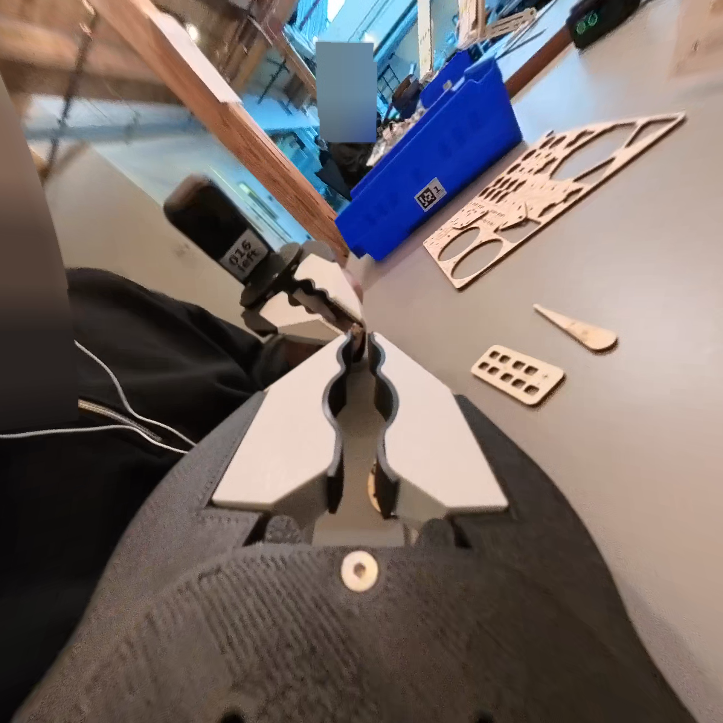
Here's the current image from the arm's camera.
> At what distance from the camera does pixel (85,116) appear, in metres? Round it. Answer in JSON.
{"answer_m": 3.20}
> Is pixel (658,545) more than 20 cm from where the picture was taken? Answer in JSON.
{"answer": false}
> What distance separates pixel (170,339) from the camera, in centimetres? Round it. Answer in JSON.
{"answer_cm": 34}
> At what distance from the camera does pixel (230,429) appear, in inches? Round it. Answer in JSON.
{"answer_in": 3}
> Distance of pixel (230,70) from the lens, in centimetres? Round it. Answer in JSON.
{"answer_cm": 479}
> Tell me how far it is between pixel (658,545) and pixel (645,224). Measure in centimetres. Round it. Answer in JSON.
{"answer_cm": 18}
